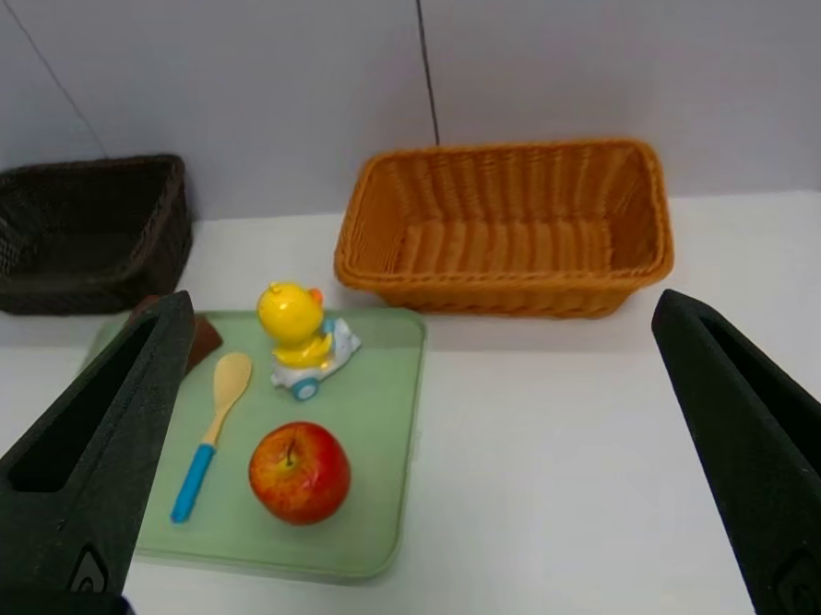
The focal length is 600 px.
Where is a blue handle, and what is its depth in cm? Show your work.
Pixel: (199, 467)
Edges: (176, 522), (207, 444)
Apparent span = sqrt((207 - 176)^2 + (522 - 444)^2) = 84 px
Real span: about 7.3 cm
Distance from the camera = focal length * real span / apparent span = 600 * 7.3 / 84 = 52.1 cm
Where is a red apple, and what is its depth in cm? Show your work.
Pixel: (297, 459)
Edges: (265, 437), (337, 509)
Apparent span = sqrt((337 - 265)^2 + (509 - 437)^2) = 102 px
Real span: about 8.0 cm
Distance from the camera = focal length * real span / apparent span = 600 * 8.0 / 102 = 47.1 cm
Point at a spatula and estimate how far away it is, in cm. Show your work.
Pixel: (232, 372)
Edges: (188, 518), (239, 352)
Apparent span = sqrt((239 - 188)^2 + (518 - 352)^2) = 174 px
Real span: about 17.2 cm
Distance from the camera = focal length * real span / apparent span = 600 * 17.2 / 174 = 59.3 cm
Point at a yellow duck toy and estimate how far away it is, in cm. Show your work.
Pixel: (289, 305)
Edges: (267, 333), (324, 317)
Apparent span = sqrt((324 - 267)^2 + (333 - 317)^2) = 59 px
Real span: about 5.1 cm
Distance from the camera = focal length * real span / apparent span = 600 * 5.1 / 59 = 51.9 cm
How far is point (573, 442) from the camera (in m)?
0.496
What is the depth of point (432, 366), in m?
0.570
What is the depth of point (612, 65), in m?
0.533
